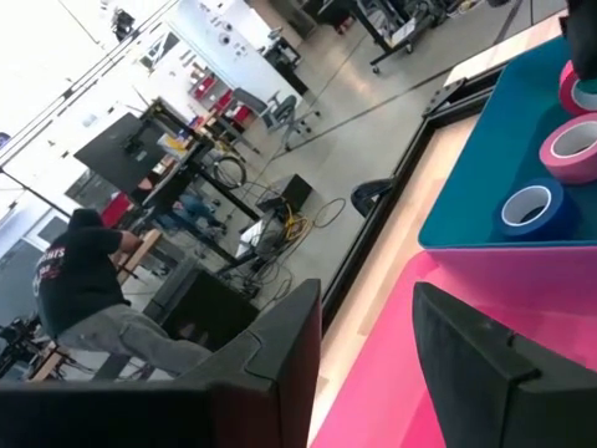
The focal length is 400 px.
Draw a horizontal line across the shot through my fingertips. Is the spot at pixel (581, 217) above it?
yes
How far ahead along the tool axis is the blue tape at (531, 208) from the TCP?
9.0 inches
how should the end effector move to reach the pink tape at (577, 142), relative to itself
7.9 inches to the right, 0.3 inches up and 9.9 inches forward
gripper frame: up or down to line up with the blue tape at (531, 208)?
down
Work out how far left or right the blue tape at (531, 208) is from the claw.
6.2 inches to the right
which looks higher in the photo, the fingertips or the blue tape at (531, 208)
the blue tape at (531, 208)
